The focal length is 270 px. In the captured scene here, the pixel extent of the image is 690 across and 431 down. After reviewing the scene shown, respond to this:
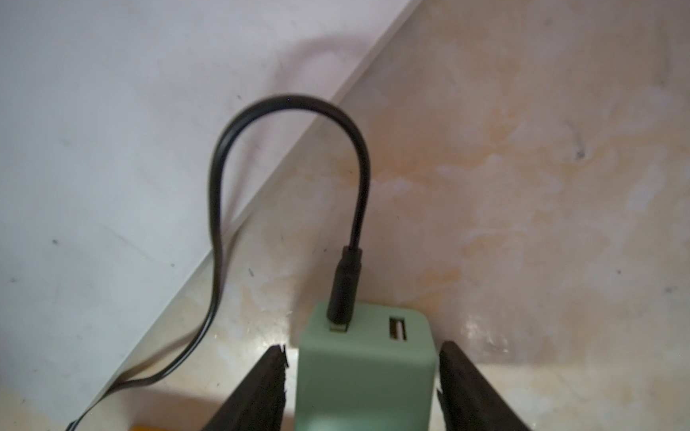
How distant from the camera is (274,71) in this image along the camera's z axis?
0.232ft

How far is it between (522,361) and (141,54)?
0.15 m

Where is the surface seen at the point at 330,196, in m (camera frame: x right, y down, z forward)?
(-0.005, -0.006, 0.092)

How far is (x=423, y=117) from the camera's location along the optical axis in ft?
0.27

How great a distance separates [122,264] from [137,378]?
63mm

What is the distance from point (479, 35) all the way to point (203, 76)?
78mm

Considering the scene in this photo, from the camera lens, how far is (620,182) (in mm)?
78

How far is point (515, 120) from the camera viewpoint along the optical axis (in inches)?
3.12

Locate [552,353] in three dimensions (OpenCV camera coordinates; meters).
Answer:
(0.075, 0.047, 0.093)

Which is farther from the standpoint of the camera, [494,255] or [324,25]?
[494,255]

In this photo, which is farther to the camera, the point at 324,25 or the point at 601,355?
the point at 601,355

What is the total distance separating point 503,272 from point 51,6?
0.15m

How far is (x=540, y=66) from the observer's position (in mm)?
75

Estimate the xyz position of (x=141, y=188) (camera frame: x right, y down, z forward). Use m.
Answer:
(-0.060, -0.008, 0.082)

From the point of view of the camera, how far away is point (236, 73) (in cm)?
7.2

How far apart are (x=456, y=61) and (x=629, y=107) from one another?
0.172ft

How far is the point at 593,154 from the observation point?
0.256ft

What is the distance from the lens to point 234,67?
0.07 m

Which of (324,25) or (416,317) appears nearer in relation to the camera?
(324,25)

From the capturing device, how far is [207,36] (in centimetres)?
7.1

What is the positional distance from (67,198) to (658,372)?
20.5 centimetres
